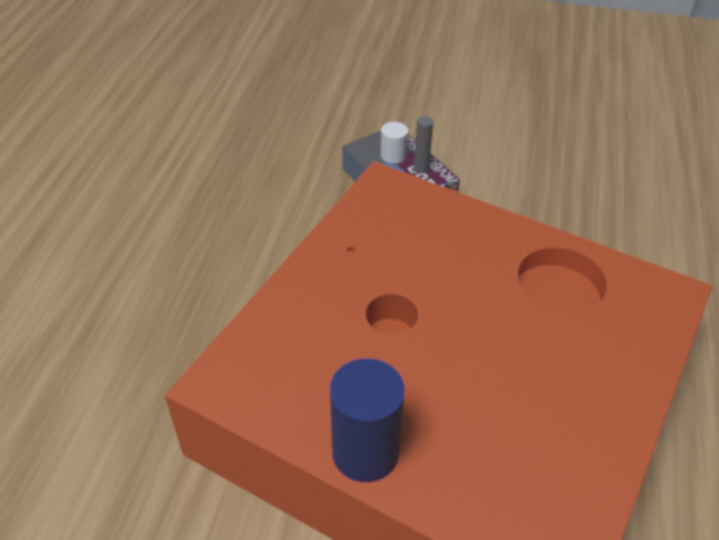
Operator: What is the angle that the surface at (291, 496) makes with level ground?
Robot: 90°
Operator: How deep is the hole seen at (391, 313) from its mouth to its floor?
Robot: 2.0 centimeters
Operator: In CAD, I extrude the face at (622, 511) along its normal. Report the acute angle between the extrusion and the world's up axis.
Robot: 0°
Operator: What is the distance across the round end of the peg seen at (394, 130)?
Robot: 1.8 centimeters
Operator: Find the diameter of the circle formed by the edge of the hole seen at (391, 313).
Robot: 2.7 centimeters
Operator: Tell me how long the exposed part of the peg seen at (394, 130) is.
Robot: 2.1 centimeters
